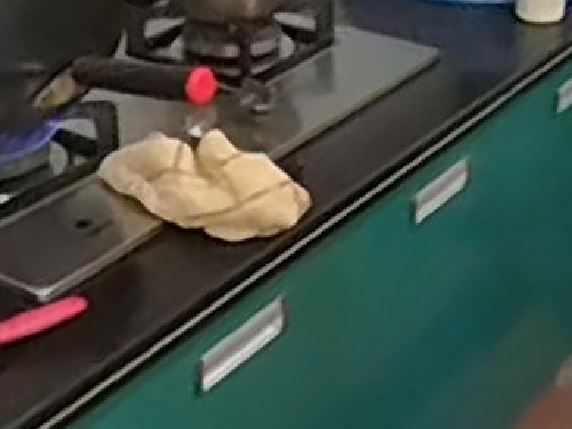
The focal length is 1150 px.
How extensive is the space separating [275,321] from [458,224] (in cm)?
102.4

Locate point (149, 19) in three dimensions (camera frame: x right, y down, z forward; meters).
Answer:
(-0.168, -0.240, 1.421)

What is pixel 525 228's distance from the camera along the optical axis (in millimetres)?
2127

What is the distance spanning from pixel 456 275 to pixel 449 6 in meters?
0.628

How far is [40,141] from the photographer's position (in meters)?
1.209

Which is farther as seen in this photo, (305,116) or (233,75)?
(305,116)

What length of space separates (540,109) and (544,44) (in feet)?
1.075

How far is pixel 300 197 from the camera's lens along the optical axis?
3.544 feet

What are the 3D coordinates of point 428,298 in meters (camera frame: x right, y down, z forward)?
(0.265, 0.157, 2.127)

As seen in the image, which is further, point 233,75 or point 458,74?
point 458,74

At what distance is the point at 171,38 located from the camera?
1431 mm

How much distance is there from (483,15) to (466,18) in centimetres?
2.5

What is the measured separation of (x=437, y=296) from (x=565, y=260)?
0.852 ft

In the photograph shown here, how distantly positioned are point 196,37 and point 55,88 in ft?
1.224

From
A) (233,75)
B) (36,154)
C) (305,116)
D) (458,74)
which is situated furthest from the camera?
(458,74)

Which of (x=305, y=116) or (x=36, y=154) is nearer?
(x=36, y=154)

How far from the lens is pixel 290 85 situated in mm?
1575

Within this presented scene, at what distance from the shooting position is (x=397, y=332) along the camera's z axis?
201.9 cm

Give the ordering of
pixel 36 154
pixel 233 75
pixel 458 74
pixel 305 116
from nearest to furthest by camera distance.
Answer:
1. pixel 36 154
2. pixel 233 75
3. pixel 305 116
4. pixel 458 74

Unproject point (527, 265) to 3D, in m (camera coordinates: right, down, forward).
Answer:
(0.459, 0.097, 2.179)

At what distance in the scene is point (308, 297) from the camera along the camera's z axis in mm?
1939

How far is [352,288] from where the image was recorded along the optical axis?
6.498 ft

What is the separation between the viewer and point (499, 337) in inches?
88.90
